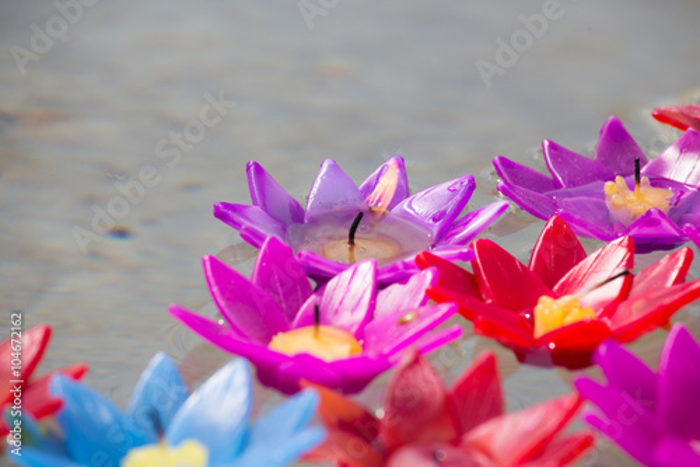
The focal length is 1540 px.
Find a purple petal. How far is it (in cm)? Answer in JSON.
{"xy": [227, 338], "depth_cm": 45.3}
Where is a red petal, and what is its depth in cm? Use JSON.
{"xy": [524, 431], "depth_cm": 41.2}
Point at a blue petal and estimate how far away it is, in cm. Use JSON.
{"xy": [217, 414], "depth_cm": 42.9}
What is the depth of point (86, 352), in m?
0.50
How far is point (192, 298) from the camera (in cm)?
53.0
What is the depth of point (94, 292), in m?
0.53
